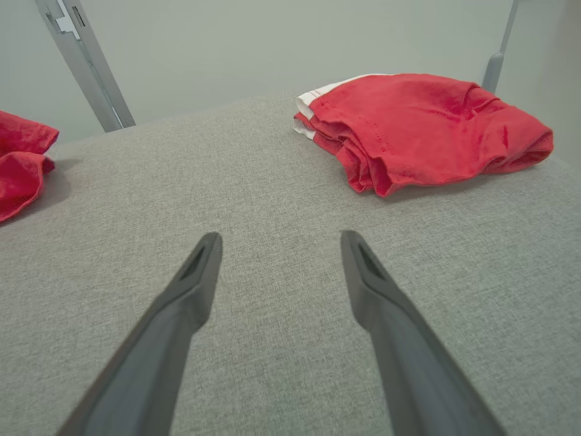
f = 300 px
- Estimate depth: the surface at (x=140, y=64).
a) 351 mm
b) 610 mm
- b
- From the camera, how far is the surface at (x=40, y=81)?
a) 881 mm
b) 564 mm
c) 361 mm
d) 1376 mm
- b
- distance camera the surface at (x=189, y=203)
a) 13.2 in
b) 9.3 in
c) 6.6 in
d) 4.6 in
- b
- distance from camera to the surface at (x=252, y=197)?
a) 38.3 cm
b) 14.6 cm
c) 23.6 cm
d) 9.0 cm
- c
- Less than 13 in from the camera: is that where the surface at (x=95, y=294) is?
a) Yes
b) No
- a
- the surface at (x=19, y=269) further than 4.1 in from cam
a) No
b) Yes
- b
